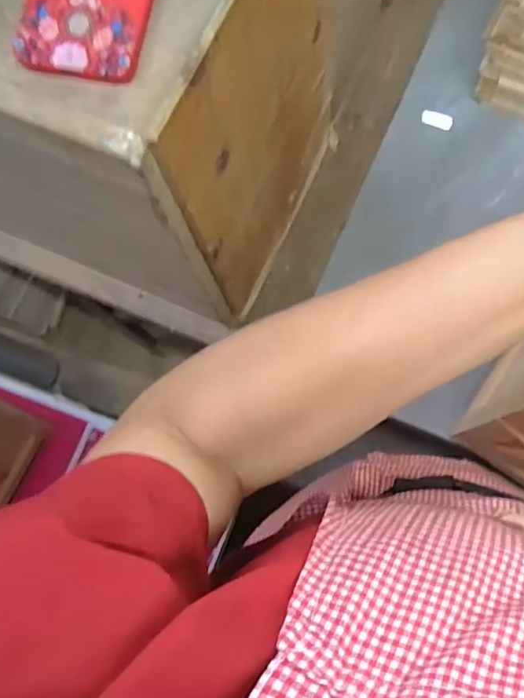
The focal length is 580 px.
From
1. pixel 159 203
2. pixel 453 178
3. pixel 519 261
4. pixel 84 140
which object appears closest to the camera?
pixel 519 261

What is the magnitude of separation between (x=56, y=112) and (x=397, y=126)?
48.6cm

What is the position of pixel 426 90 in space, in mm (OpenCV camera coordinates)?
(222, -338, 760)

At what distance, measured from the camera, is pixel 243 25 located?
1.399 ft

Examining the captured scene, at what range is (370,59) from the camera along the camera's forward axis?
2.573 feet

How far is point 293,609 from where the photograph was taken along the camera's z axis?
0.182m

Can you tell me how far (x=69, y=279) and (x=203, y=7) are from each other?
0.430 m

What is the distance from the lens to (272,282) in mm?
752

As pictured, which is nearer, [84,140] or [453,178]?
[84,140]

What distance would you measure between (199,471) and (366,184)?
1.882 feet

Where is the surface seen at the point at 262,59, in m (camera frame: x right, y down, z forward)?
(0.005, -0.231, 0.482)

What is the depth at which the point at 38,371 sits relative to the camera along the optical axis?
4.658 ft

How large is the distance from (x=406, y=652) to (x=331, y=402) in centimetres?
11.6

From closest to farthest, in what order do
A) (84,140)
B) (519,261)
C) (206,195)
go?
(519,261) → (84,140) → (206,195)

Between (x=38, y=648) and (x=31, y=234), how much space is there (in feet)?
2.087

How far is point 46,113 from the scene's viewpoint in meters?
0.407

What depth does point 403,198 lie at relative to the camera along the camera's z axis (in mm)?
738

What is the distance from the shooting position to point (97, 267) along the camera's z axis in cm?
72.7

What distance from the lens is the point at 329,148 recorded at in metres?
0.774

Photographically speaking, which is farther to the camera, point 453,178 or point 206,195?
point 453,178

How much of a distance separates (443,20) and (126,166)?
2.114 feet

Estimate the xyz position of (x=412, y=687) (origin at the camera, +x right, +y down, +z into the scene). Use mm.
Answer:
(46, 103, 165)

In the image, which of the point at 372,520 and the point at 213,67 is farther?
the point at 213,67
